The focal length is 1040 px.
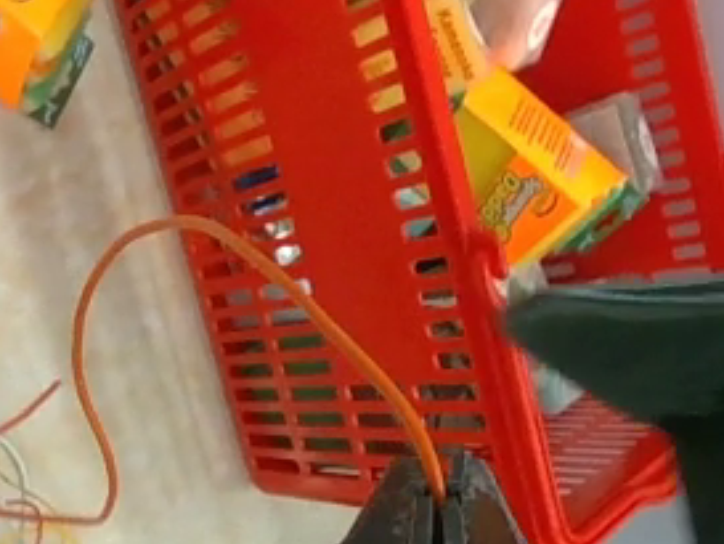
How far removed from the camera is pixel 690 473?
0.808ft

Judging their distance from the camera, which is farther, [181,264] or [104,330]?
[181,264]

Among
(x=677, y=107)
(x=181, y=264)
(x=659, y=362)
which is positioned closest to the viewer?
(x=659, y=362)

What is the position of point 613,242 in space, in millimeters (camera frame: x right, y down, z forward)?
(181, -20, 735)

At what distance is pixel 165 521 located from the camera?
1.959 ft

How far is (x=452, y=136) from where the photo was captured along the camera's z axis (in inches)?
18.18

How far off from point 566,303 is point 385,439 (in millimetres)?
351

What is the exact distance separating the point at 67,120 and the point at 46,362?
13.7 centimetres

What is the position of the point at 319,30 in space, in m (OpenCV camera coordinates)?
(-0.020, -0.115, 0.511)

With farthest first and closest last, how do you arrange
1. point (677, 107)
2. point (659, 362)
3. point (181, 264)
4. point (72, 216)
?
point (677, 107), point (181, 264), point (72, 216), point (659, 362)

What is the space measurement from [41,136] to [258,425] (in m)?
0.204

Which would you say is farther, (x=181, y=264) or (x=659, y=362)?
(x=181, y=264)

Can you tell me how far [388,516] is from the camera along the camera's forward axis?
114 millimetres

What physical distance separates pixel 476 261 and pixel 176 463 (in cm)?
25.1

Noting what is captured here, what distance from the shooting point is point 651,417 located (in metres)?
0.245

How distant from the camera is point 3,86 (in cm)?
55.4

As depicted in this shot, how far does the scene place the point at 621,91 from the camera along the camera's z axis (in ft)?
2.348

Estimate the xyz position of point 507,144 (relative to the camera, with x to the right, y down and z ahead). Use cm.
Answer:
(8.9, -7.6, 62.9)

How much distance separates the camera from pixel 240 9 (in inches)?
21.62

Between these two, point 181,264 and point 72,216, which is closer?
point 72,216

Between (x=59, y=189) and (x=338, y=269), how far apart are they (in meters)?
0.165

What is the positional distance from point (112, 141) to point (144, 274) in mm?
78

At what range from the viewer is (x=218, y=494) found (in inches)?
24.73
